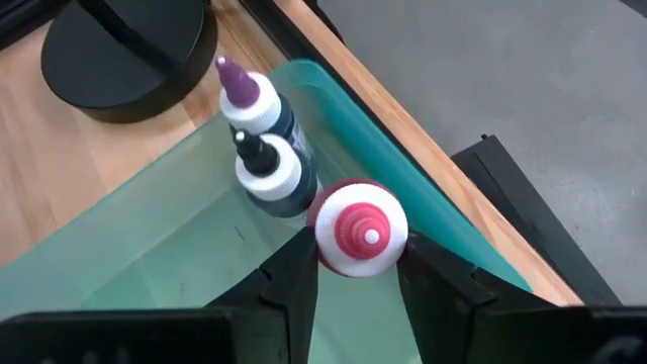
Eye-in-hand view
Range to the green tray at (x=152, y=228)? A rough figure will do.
0.23 m

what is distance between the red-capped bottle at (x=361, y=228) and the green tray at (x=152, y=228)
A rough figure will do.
0.20 m

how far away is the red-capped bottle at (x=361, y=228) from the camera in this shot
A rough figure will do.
0.09 m

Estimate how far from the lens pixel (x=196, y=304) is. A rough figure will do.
0.23 m

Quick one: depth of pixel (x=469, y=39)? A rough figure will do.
1.25 m

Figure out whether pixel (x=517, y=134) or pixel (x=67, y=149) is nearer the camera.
pixel (x=67, y=149)

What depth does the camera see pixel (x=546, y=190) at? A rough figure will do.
1.03 m

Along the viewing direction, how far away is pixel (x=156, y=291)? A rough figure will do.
0.23 m

